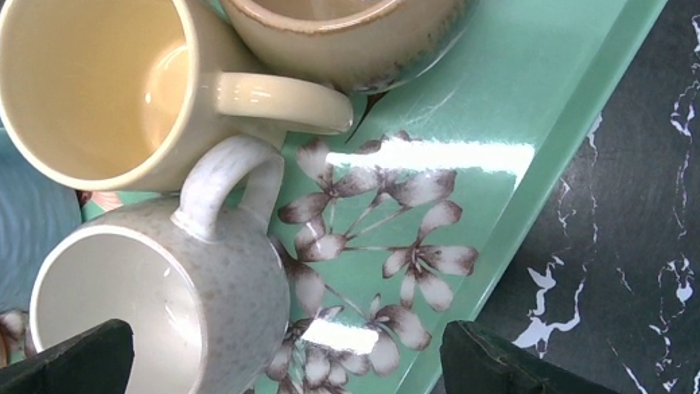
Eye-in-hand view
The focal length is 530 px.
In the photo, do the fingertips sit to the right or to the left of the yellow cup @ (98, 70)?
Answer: right
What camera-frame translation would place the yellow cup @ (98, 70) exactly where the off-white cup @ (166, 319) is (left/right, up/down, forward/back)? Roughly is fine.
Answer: right 2cm / down 11cm / forward 5cm
